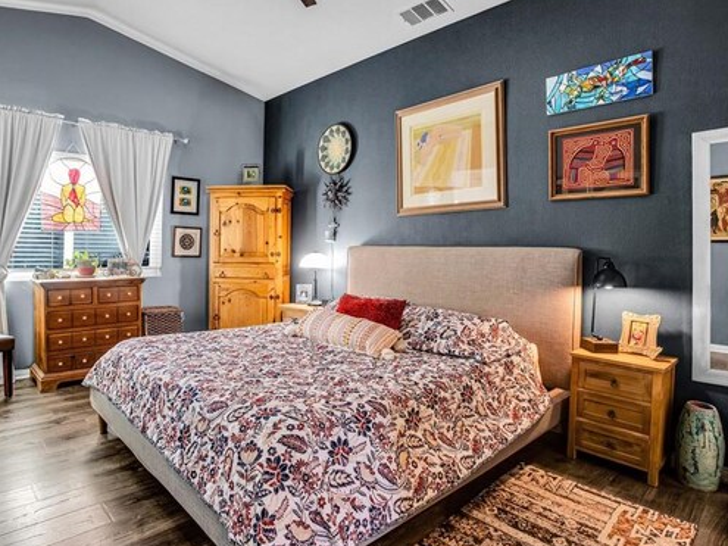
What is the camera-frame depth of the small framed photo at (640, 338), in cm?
267.4
